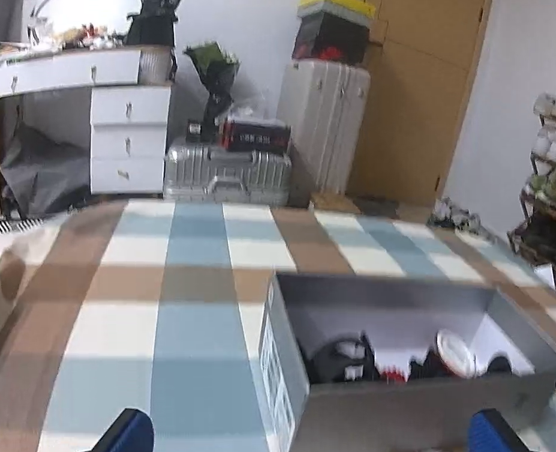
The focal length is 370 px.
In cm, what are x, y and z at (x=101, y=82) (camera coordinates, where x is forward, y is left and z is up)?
(130.7, 71.2, 61.6)

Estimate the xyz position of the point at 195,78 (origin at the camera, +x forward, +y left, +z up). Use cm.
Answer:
(177.7, 42.4, 77.2)

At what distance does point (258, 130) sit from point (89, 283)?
3.713ft

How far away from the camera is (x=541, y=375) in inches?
6.33

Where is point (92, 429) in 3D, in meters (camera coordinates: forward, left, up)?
(0.158, 0.103, -0.101)

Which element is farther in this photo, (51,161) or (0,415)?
(51,161)

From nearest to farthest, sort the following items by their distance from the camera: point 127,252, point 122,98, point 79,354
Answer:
point 79,354, point 127,252, point 122,98

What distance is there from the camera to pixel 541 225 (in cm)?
145.0

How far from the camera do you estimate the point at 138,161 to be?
1.504m

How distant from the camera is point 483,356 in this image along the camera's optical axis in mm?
249

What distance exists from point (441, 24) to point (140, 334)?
244.2 cm

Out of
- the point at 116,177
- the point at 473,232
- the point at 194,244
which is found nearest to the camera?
the point at 194,244

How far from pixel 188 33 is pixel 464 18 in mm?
1673

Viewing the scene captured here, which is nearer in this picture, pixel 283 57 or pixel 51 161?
pixel 51 161

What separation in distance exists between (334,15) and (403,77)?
29.58 inches

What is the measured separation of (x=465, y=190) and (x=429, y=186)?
0.261m

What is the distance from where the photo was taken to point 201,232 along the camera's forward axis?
0.412 meters

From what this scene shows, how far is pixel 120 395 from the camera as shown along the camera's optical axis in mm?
185

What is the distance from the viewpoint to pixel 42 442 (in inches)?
5.57

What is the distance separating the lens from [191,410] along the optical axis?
0.184 metres

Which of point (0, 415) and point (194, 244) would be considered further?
point (194, 244)

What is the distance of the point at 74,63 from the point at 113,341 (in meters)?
1.466

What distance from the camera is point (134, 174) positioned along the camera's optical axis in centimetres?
152.2
